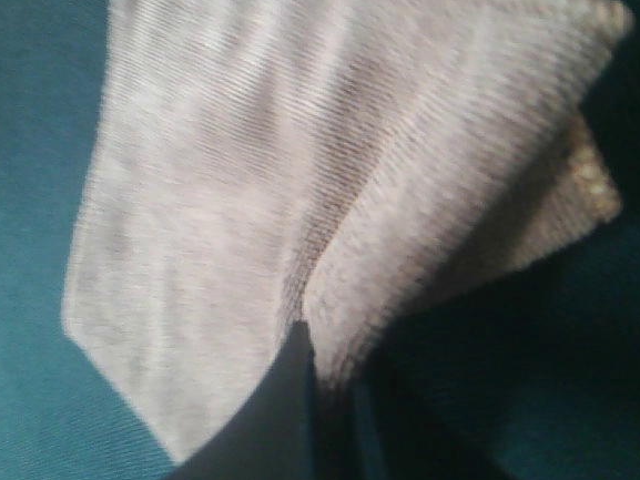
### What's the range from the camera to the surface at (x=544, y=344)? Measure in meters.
0.115 m

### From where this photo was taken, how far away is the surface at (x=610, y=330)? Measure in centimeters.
10.8 cm

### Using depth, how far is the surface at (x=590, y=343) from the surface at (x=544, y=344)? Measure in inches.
0.3 in

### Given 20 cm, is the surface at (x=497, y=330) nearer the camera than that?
yep

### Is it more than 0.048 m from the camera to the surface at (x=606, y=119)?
yep

